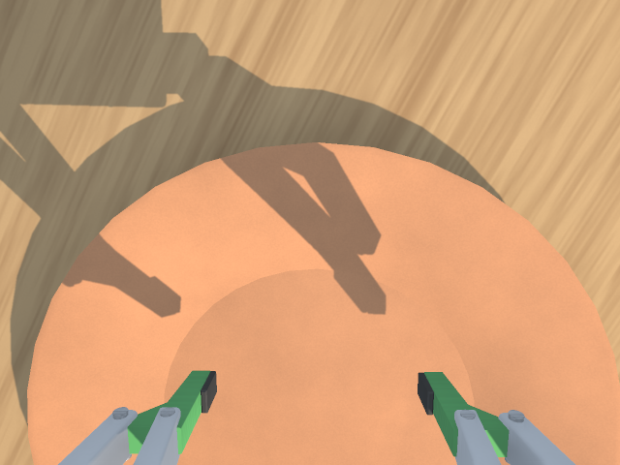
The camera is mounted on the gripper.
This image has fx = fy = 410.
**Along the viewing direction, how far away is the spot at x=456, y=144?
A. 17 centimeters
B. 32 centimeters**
A

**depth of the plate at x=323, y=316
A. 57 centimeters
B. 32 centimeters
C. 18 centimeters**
C

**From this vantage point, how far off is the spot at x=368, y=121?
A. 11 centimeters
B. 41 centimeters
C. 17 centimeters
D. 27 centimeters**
C

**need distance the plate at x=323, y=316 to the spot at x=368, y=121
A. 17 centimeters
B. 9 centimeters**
B

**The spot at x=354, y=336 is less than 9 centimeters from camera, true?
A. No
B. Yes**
A

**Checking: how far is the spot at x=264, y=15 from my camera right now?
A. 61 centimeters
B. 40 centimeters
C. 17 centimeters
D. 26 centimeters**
C

